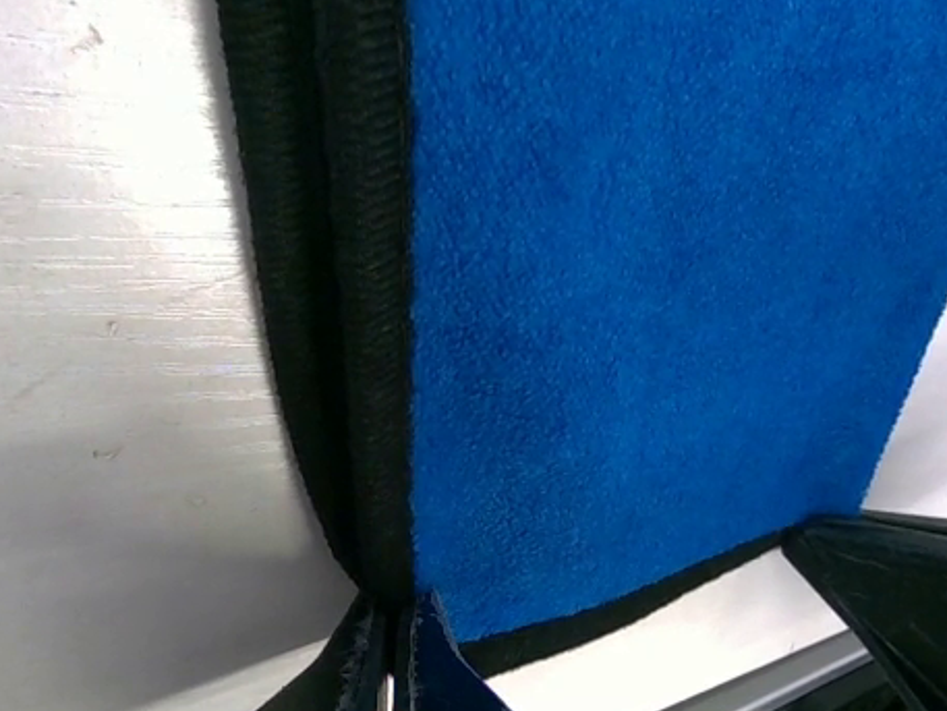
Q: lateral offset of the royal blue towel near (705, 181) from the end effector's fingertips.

4.9 cm to the right

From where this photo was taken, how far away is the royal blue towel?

~12.6 cm

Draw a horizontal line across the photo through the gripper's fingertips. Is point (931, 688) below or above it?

below

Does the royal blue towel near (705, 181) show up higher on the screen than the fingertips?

yes

